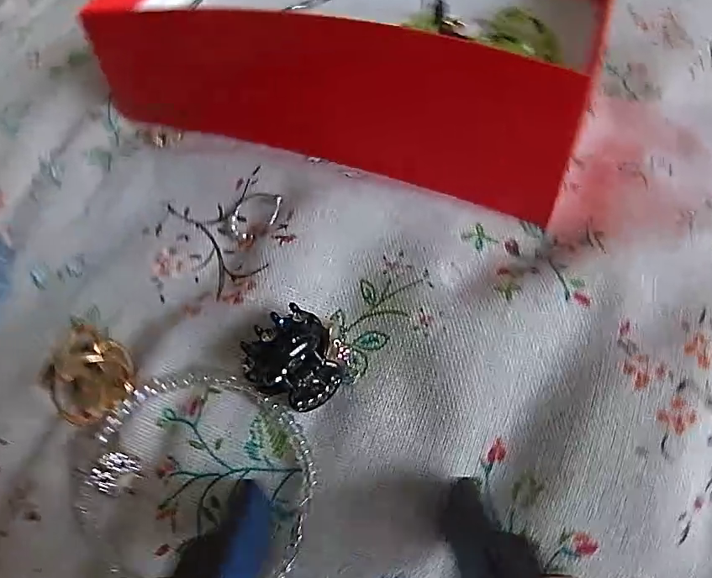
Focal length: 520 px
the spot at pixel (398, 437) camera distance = 12 cm
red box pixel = (341, 97)
